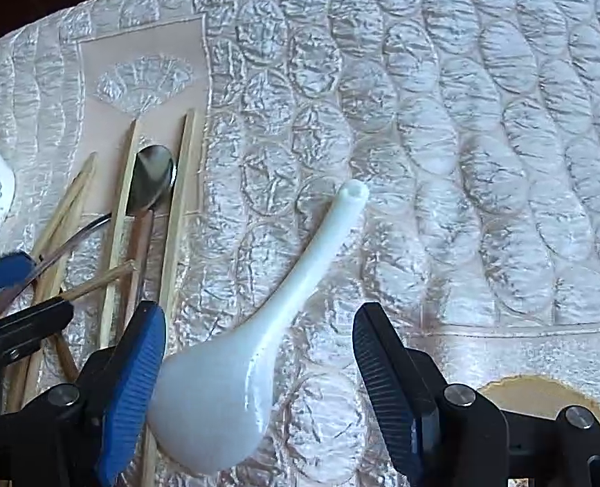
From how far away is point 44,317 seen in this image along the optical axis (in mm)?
142

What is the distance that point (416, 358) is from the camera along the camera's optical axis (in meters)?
0.101

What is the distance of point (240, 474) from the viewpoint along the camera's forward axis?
15.1 centimetres

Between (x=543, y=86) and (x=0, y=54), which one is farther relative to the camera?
(x=0, y=54)

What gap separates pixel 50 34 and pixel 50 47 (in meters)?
0.012

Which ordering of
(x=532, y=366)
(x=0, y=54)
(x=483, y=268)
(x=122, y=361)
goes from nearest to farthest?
(x=122, y=361)
(x=532, y=366)
(x=483, y=268)
(x=0, y=54)

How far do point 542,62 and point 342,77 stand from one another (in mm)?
116

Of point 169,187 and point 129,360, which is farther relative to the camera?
point 169,187

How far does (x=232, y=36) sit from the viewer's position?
0.759 feet

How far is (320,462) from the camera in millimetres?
148

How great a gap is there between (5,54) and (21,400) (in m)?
0.270

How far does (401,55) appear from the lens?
8.40 inches

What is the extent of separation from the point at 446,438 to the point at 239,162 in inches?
6.91

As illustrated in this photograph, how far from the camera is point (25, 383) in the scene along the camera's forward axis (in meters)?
0.183

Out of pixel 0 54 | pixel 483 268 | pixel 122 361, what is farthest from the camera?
pixel 0 54

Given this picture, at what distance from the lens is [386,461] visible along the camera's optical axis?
144mm

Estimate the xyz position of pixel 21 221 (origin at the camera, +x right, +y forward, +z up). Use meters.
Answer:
(-0.181, 0.236, 0.012)

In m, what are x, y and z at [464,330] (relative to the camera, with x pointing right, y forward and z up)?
(0.066, 0.160, -0.035)

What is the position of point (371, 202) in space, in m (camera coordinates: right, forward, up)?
(0.033, 0.195, 0.019)

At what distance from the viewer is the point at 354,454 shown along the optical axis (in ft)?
0.484

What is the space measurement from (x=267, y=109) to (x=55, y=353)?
0.573ft

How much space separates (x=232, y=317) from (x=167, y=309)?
0.103 feet

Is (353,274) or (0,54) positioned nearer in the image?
(353,274)
